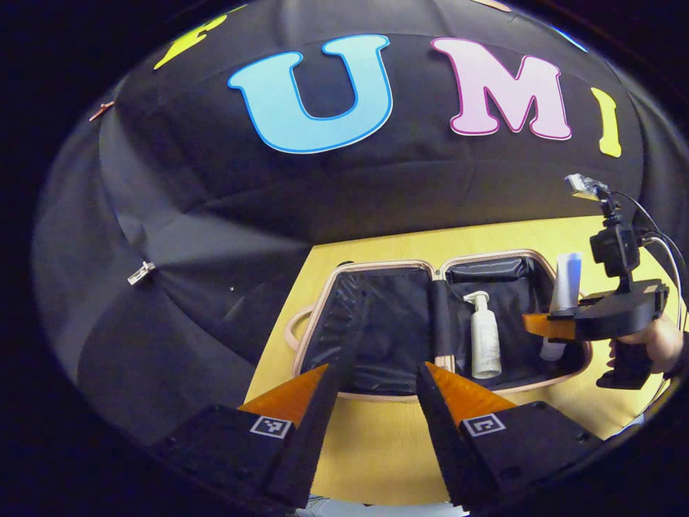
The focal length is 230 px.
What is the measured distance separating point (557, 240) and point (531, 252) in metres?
0.252

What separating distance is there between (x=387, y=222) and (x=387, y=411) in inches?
20.81

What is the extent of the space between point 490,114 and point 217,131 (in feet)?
2.003

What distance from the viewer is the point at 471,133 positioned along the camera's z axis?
36.9 cm

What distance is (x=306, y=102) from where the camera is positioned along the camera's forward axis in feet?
1.135

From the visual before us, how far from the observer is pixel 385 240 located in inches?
27.53

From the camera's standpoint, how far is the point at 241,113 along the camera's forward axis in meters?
0.367

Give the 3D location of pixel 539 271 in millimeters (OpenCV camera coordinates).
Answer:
(389, 27, 340)

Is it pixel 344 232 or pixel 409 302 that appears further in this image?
pixel 344 232

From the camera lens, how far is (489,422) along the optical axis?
0.173 ft

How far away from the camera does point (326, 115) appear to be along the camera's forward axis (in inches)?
14.53

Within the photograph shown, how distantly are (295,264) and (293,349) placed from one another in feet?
1.241

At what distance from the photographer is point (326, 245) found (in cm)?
76.0

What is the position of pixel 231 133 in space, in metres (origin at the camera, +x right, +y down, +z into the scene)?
(-0.271, -0.320, 0.408)

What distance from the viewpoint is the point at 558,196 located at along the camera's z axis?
1.431ft

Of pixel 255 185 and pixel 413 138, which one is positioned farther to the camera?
pixel 255 185

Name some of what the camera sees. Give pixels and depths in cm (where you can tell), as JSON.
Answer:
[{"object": "table", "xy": [376, 445]}, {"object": "pump bottle", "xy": [484, 344], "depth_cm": 28.7}, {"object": "open suitcase", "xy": [376, 383], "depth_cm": 30.5}]
